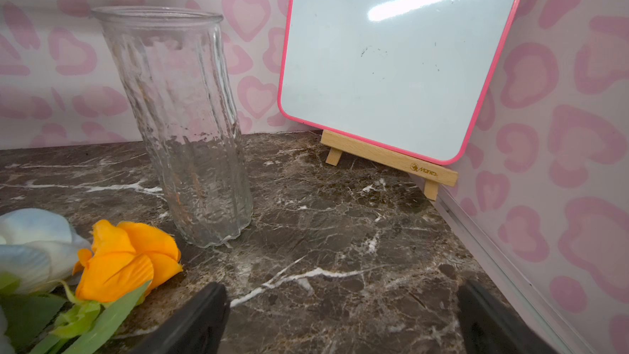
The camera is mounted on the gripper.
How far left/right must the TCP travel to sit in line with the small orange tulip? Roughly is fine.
Left by 167 mm

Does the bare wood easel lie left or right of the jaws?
Right

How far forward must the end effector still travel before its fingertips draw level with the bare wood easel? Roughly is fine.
About 218 mm

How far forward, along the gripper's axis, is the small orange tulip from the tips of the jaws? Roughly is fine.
About 79 mm

